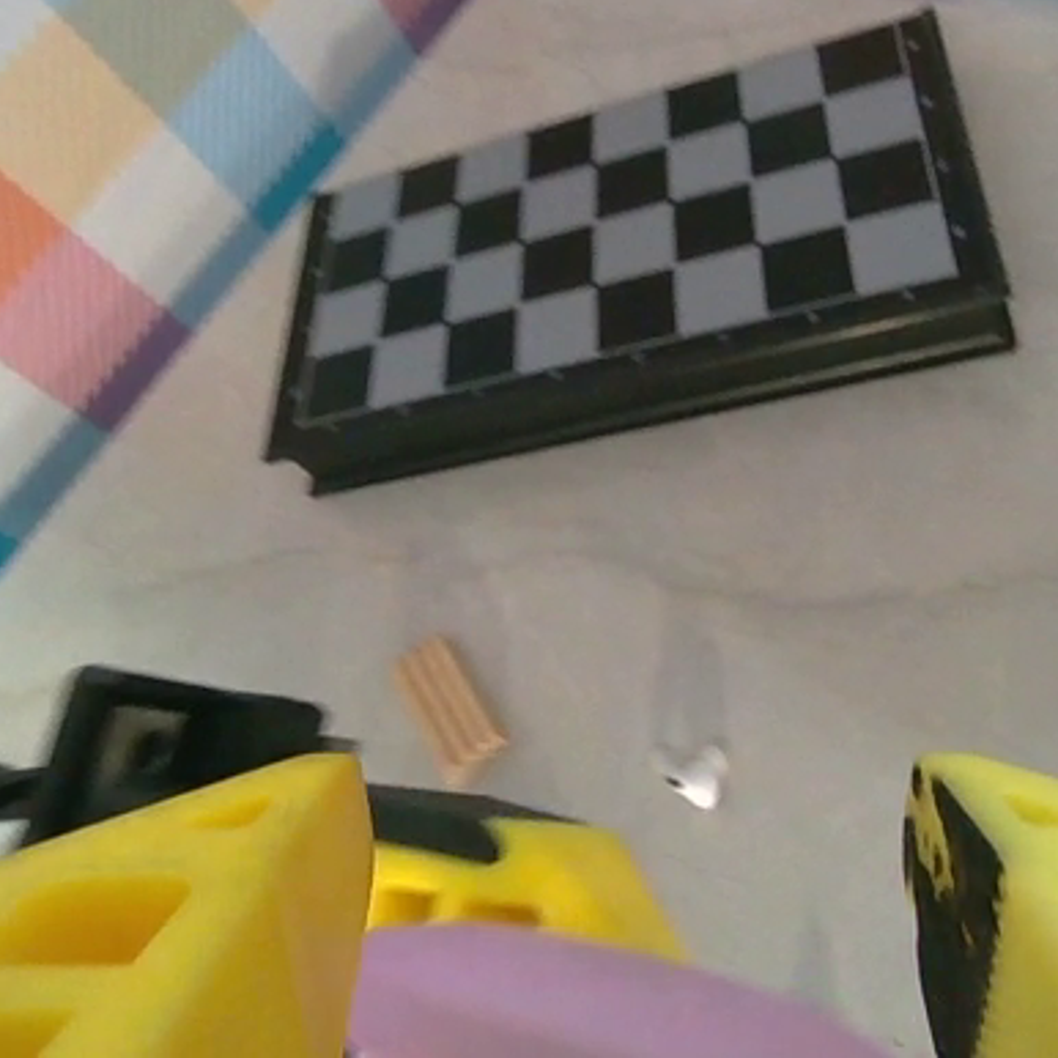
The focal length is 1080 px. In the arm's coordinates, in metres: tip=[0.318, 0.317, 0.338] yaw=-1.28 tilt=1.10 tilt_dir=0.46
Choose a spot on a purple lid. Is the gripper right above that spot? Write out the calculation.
Purple lid: pixel (576, 1010)
Going straight down, the gripper lands at: (963, 1057)
Gap right in the image ≈ -0.012 m
Gap up in the image ≈ -0.013 m, ignoring height (the point only appears above the landing spot because of the viewpoint)
Image right, in the arm's axes = (cos(yaw), sin(yaw)) = (cos(-1.28), sin(-1.28)) = (0.287, -0.958)
Image up, in the arm's axes = (-sin(yaw), cos(yaw)) = (0.958, 0.287)
Move = gap right × image right + gap up × image up = -0.012 × (0.287, -0.958) + (-0.013) × (0.958, 0.287) = (-0.016, 0.008) m
New position = tip + move = (0.318, 0.317) + (-0.016, 0.008) = (0.302, 0.325) m
Distance to move = √((-0.016)² + 0.008²) = 0.018 m
Lined up (within 0.02 m)? 0.018 < 0.02, so yes
